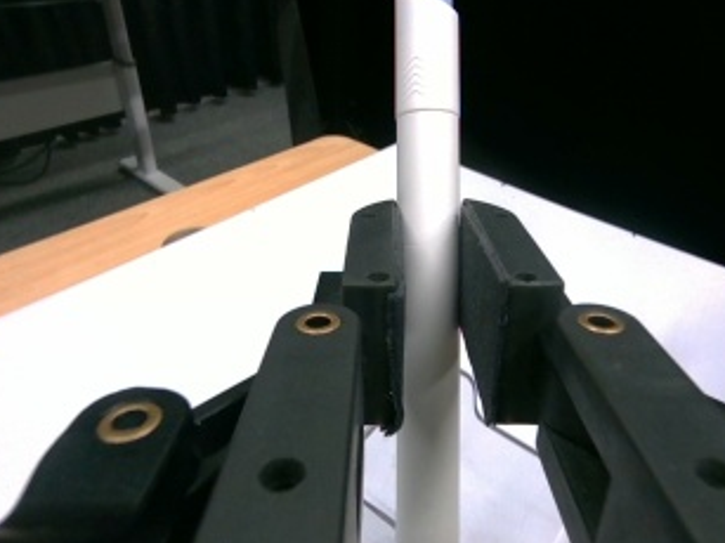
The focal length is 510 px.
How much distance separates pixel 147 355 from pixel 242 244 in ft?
0.39

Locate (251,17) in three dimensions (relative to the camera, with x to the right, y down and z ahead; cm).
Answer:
(-51.0, -117.6, 239.3)

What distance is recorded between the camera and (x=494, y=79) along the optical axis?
770mm

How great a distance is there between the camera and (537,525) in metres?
0.22

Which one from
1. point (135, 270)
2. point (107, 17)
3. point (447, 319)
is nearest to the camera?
point (447, 319)

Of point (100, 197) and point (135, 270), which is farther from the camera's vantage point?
point (100, 197)

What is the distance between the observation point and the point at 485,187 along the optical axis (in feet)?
1.56

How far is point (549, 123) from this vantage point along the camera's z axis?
724mm

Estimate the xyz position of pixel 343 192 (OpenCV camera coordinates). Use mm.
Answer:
(-16, -70, 459)

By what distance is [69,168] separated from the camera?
190.1 cm

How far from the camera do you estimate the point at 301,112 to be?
4.912ft

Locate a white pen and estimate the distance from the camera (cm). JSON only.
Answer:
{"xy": [428, 223], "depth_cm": 9.4}

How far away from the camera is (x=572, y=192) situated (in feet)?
2.40

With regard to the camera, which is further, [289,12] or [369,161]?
[289,12]

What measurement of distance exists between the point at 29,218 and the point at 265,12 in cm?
144.4

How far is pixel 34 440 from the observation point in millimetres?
252

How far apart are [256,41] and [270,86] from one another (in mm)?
265

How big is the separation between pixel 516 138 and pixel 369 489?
664mm
